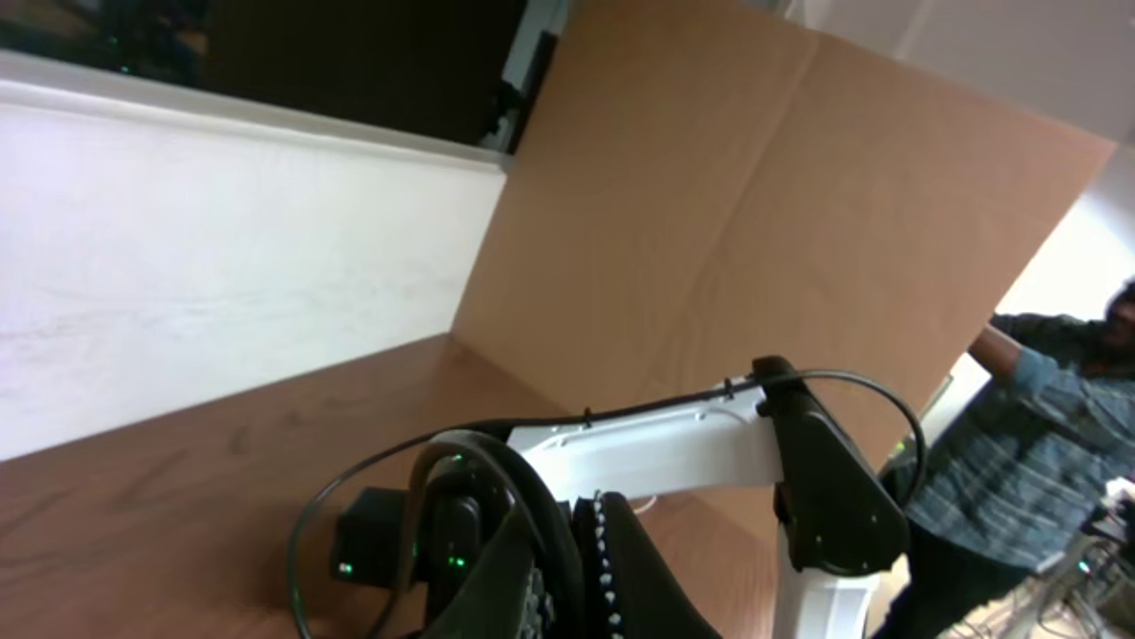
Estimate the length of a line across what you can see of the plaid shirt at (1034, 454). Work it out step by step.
Actual size ≈ 55.6 cm
Edge pixels: (986, 555), (1097, 323)
Apparent size = √((1097 - 986)² + (555 - 323)²) = 257 px
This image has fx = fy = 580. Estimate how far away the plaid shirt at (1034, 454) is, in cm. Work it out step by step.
Depth = focal length × actual size / apparent size = 580 × 55.6 / 257 = 125.5 cm
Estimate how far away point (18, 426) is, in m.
0.556
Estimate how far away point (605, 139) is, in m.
1.023
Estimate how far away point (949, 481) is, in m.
1.299
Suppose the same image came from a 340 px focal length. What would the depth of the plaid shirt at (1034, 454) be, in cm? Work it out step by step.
Depth = focal length × actual size / apparent size = 340 × 55.6 / 257 = 73.6 cm
